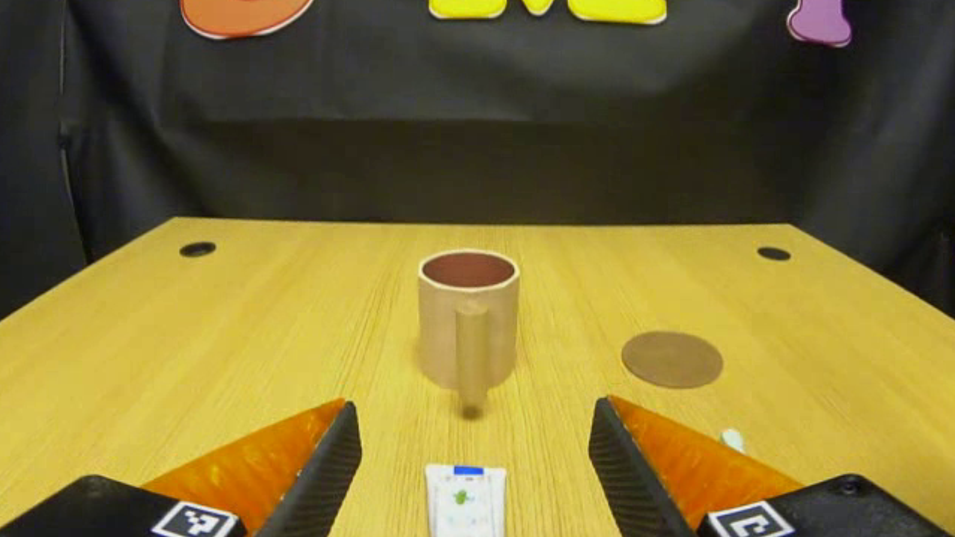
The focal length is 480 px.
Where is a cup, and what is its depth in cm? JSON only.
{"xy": [468, 316], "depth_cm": 28.7}
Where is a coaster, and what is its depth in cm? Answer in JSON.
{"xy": [670, 359], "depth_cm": 35.4}
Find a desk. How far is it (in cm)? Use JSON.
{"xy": [205, 341], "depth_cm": 35.3}
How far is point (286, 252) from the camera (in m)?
0.56
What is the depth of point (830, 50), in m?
0.57
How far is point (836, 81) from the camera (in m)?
0.59
